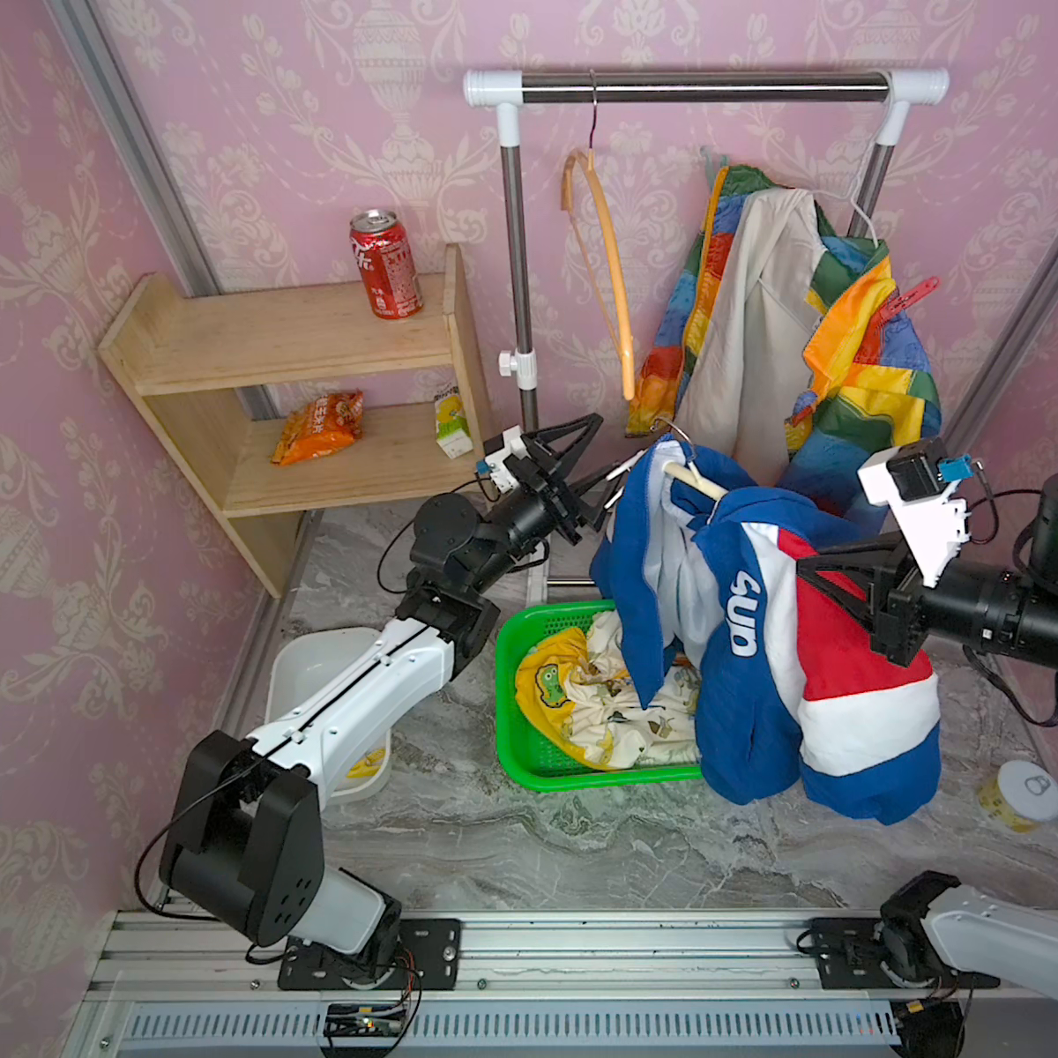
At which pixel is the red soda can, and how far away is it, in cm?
(390, 273), 76.8 cm
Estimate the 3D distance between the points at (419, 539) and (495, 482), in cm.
15.5
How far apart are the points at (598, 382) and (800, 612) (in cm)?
64.6
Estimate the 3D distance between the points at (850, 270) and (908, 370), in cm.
13.1
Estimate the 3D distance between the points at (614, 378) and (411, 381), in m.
0.336
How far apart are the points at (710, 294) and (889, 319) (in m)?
0.273
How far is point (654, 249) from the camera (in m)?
0.913
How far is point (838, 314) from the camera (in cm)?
68.1
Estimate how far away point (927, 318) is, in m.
0.995
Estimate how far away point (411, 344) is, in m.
0.794
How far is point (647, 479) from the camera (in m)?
0.646
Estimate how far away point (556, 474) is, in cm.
60.4
